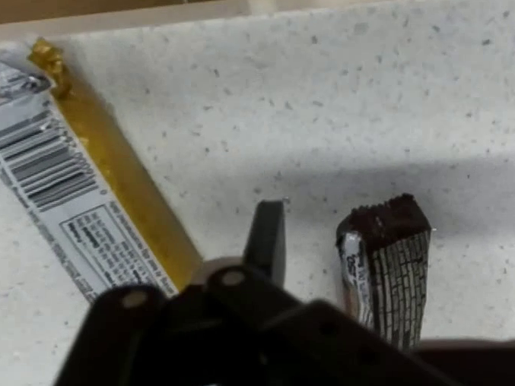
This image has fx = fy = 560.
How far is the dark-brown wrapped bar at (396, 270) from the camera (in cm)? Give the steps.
Actual size: about 3.3 cm
Edges: (340, 266), (427, 273)
Apparent size = sqrt((427 - 340)^2 + (273 - 266)^2) = 87 px
Distance = focal length * actual size / apparent size = 560 * 3.3 / 87 = 21.2 cm
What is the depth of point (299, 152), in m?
0.211
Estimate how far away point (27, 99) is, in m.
0.182
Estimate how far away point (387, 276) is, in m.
0.202
